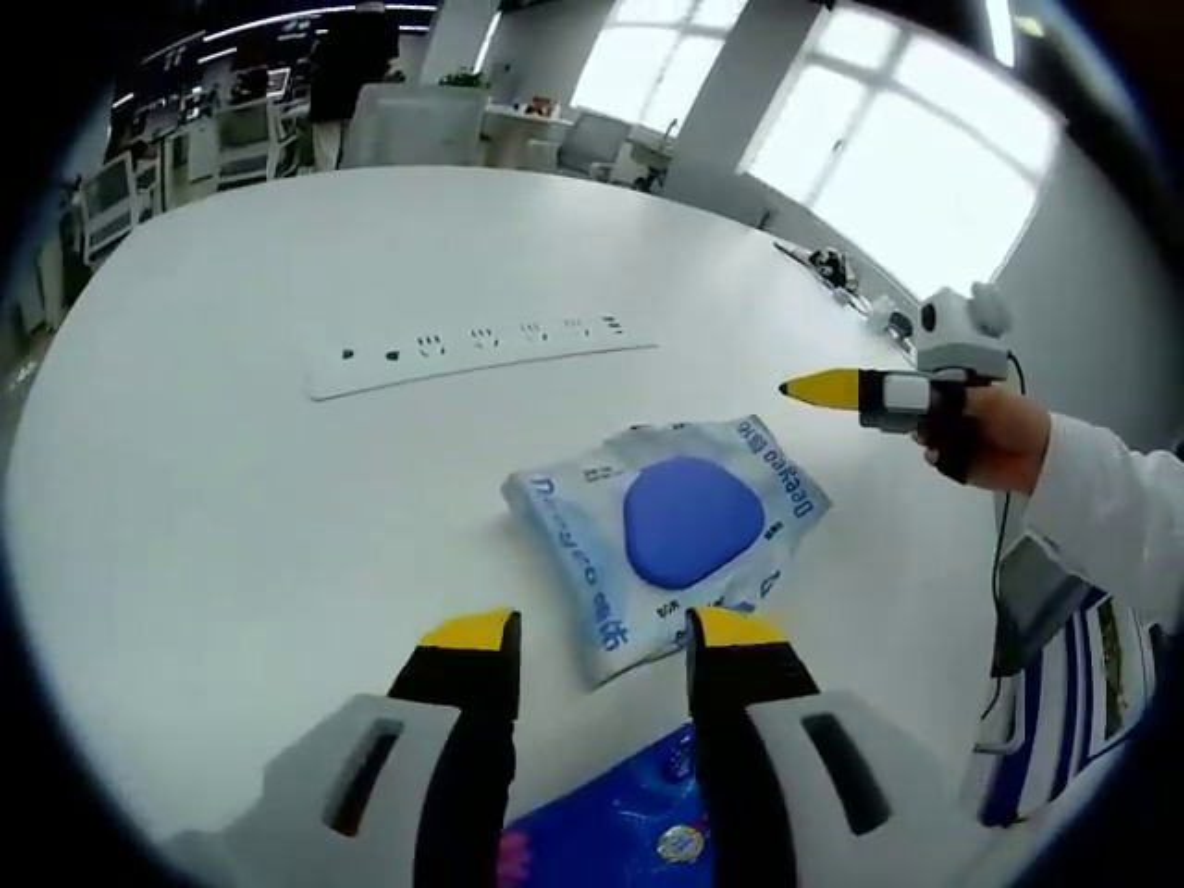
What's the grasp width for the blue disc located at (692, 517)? I'd put it at 7.3 cm.
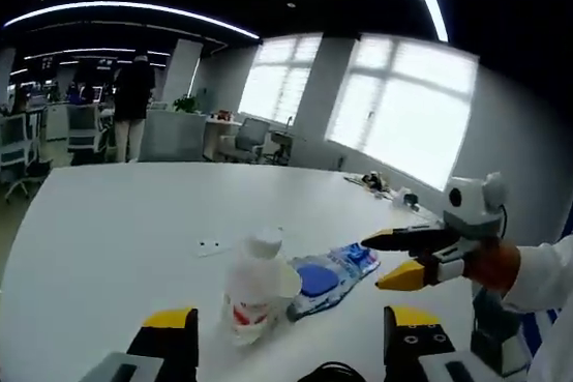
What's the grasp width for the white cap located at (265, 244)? I'd put it at 3.2 cm.
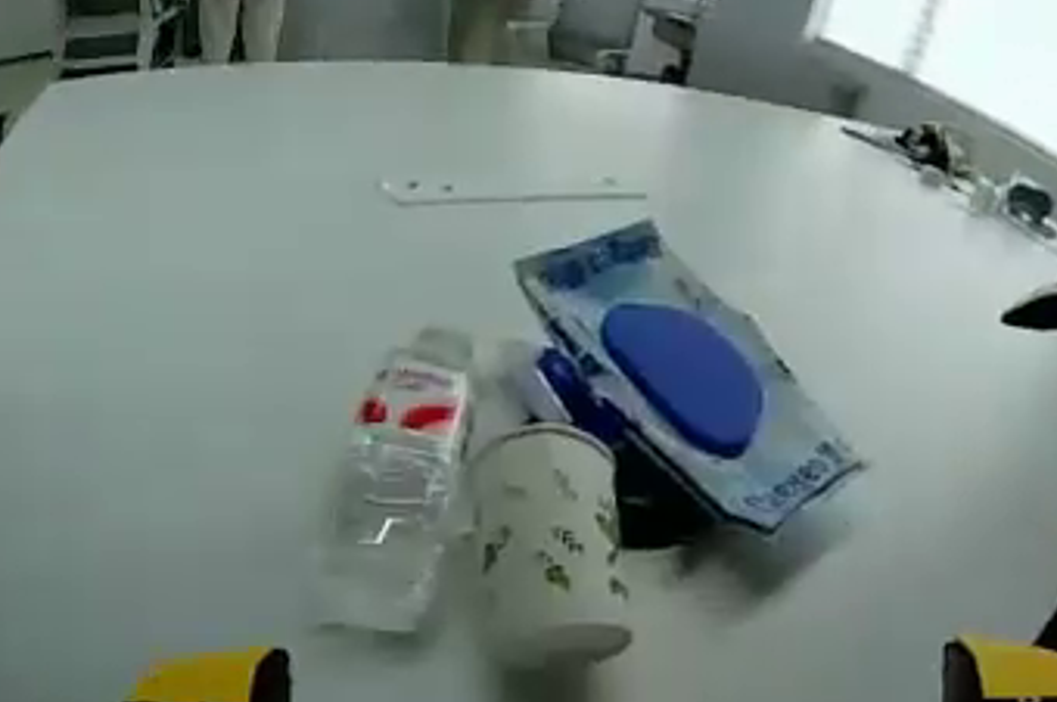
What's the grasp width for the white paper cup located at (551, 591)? I'd put it at 5.8 cm.
